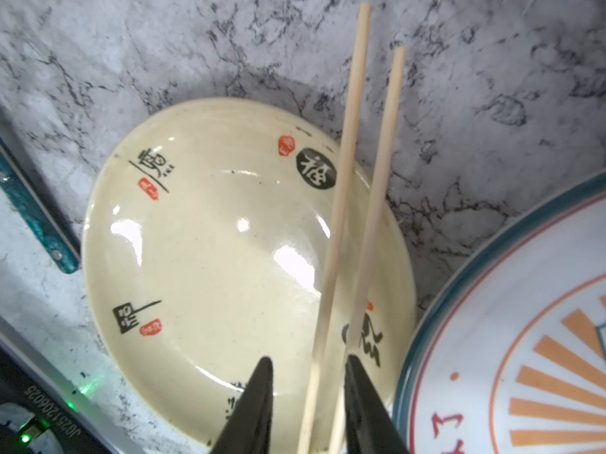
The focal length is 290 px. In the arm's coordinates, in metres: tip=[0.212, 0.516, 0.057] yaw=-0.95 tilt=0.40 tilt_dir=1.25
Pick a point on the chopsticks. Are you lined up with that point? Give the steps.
Chopsticks: pixel (353, 139)
Spot straight below the gripper: (328, 327)
Error right in the image ~ 0.009 m
Error up in the image ~ 0.074 m
Image right, in the arm's axes = (cos(yaw), sin(yaw)) = (cos(-0.95), sin(-0.95)) = (0.582, -0.813)
Image up, in the arm's axes = (-sin(yaw), cos(yaw)) = (0.813, 0.582)
Move = error right * image right + error up * image up = 0.009 * (0.582, -0.813) + 0.074 * (0.813, 0.582) = (0.065, 0.036) m
Target = tip + move = (0.212, 0.516) + (0.065, 0.036) = (0.277, 0.552) m
Distance to move = sqrt(0.065**2 + 0.036**2) = 0.074 m
Lined up (within 0.02 m)? 0.074 >= 0.02, so no
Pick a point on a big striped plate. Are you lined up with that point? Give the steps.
Big striped plate: pixel (578, 273)
Spot straight below the gripper: (328, 327)
Error right in the image ~ 0.085 m
Error up in the image ~ 0.031 m
Image right, in the arm's axes = (cos(yaw), sin(yaw)) = (cos(-0.95), sin(-0.95)) = (0.582, -0.813)
Image up, in the arm's axes = (-sin(yaw), cos(yaw)) = (0.813, 0.582)
Move = error right * image right + error up * image up = 0.085 * (0.582, -0.813) + 0.031 * (0.813, 0.582) = (0.075, -0.051) m
Target = tip + move = (0.212, 0.516) + (0.075, -0.051) = (0.287, 0.465) m
Distance to move = sqrt(0.075**2 + (-0.051)**2) = 0.091 m
Lined up (within 0.02 m)? 0.091 >= 0.02, so no
